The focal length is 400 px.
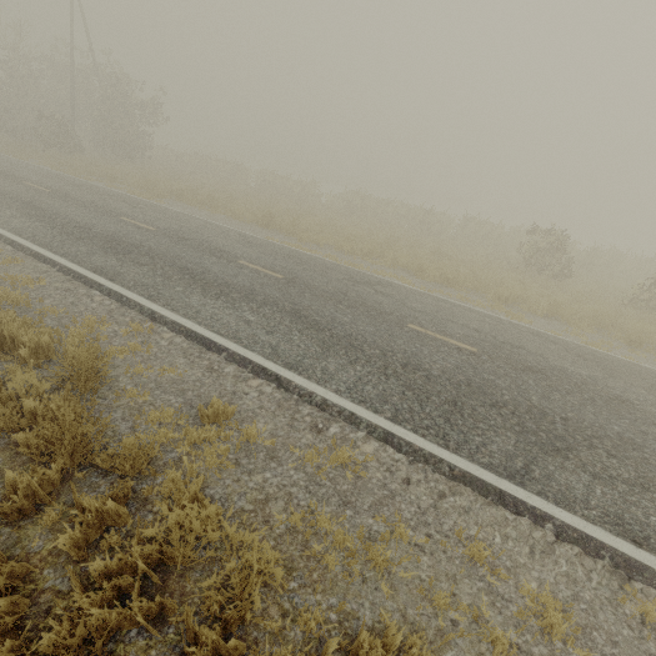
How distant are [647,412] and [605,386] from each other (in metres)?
0.85

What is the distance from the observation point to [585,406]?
6749 millimetres

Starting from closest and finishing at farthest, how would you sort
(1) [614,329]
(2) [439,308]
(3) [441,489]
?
(3) [441,489] < (2) [439,308] < (1) [614,329]

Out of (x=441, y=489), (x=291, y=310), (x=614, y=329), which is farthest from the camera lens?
(x=614, y=329)

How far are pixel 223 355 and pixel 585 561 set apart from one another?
210 inches

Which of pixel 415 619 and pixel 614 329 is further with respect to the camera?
pixel 614 329

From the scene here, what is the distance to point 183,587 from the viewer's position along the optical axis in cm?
301

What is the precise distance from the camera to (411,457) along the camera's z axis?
4.97 metres

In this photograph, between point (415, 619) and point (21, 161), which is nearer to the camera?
point (415, 619)

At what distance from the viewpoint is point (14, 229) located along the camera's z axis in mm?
10088

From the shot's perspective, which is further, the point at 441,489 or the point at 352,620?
the point at 441,489

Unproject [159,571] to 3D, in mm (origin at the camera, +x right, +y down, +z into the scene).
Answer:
(-1377, 1990, 3092)

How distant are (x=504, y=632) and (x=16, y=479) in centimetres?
422

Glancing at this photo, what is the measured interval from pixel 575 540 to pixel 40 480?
534 cm

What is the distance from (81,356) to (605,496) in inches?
258

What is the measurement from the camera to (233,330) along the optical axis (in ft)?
23.2

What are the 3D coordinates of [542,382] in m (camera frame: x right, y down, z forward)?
(3.88, 1.02, 7.31)

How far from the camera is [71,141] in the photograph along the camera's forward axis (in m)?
26.9

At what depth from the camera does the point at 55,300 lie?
7.23 meters

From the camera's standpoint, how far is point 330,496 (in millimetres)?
4176

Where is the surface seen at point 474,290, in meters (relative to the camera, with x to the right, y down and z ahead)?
(5.10, -1.26, 14.29)

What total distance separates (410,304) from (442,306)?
1083 millimetres
